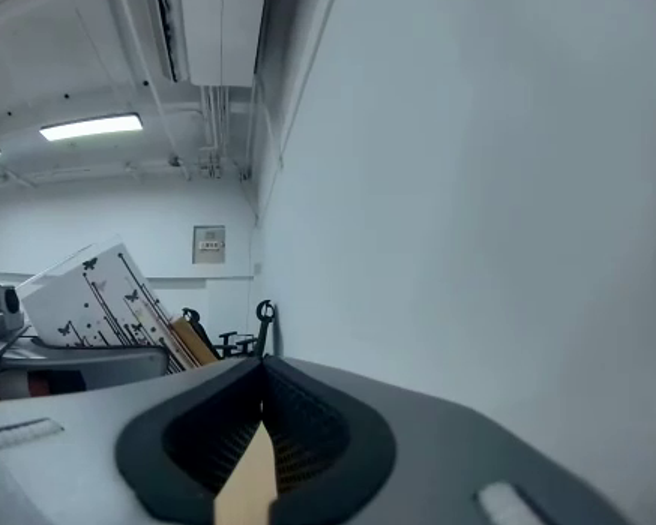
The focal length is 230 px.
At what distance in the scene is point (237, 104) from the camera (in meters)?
1.956

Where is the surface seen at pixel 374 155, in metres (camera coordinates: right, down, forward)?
(0.120, -0.253, 0.526)

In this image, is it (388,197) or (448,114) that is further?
(388,197)

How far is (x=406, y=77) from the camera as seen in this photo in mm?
379

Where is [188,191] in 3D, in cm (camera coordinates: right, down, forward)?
(-204.0, -107.4, 285.8)

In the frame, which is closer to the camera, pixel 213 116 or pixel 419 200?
pixel 419 200

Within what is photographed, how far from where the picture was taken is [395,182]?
468mm

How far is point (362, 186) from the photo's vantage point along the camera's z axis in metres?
0.589

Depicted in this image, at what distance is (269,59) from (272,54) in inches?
2.00

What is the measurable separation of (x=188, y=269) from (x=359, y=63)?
3097mm

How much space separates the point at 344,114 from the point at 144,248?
3259 mm

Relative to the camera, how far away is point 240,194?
10.338 ft

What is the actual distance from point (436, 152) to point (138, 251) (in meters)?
3.547

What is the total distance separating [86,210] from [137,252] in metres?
1.209

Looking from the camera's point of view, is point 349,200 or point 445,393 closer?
point 445,393

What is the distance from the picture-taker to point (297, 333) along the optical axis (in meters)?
1.247

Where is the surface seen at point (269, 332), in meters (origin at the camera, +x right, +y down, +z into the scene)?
(-0.573, 0.723, 2.234)

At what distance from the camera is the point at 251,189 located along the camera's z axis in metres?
3.214

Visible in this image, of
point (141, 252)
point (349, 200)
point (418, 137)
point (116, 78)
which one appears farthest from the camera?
point (141, 252)

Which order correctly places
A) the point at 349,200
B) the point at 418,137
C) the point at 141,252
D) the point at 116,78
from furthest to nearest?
the point at 141,252, the point at 116,78, the point at 349,200, the point at 418,137

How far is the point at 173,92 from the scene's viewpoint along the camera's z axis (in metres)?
1.614

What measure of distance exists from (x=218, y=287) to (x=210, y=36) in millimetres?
2809

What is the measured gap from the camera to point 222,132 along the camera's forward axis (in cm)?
223.6
